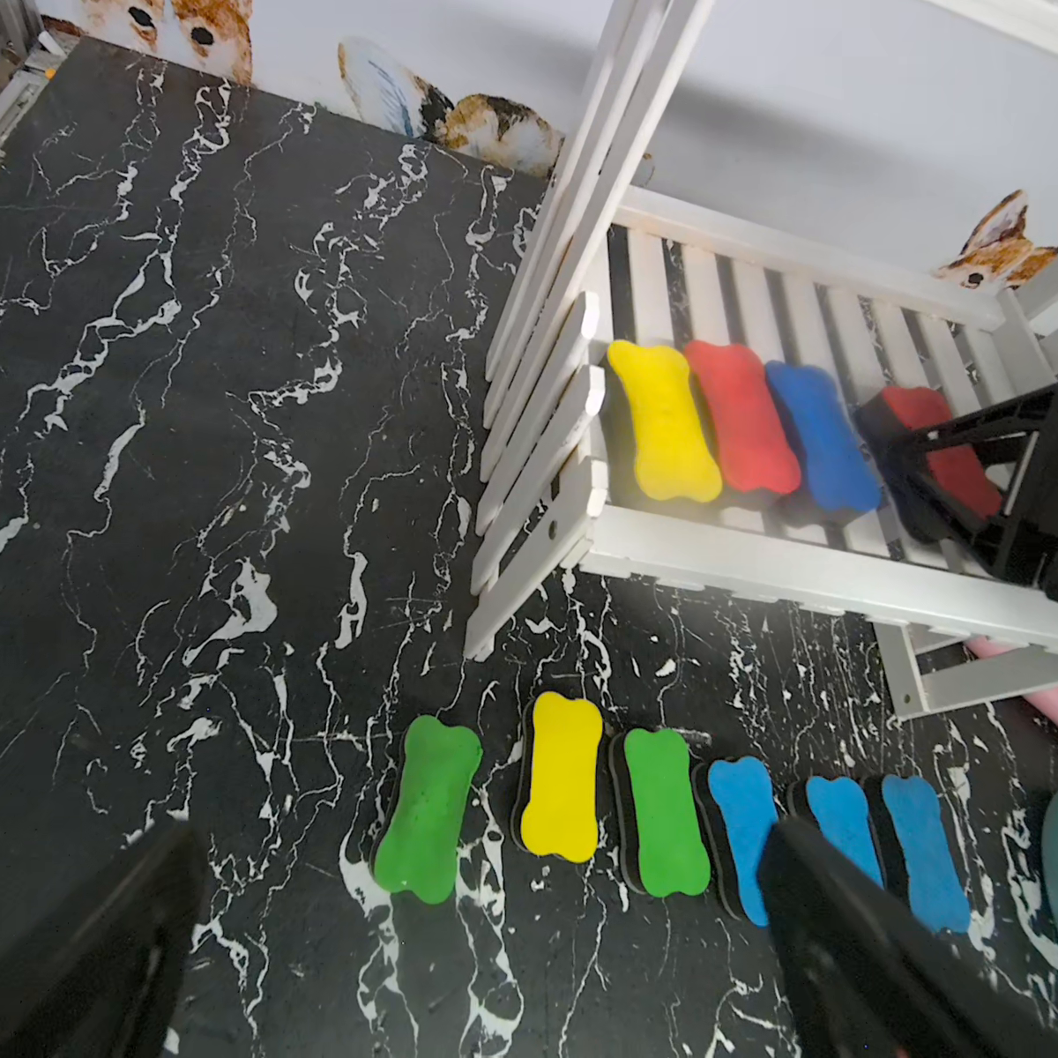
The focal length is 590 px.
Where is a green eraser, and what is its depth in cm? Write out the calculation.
Pixel: (426, 813)
Edges: (397, 802), (463, 818)
Size in pixels = √((463 - 397)² + (818 - 802)²) = 68 px
True size ≈ 3.1 cm
Distance from the camera = focal length × true size / size in pixels = 590 × 3.1 / 68 = 26.9 cm
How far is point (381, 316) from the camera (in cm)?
42.2
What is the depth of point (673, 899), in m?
0.301
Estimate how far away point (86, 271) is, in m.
0.380
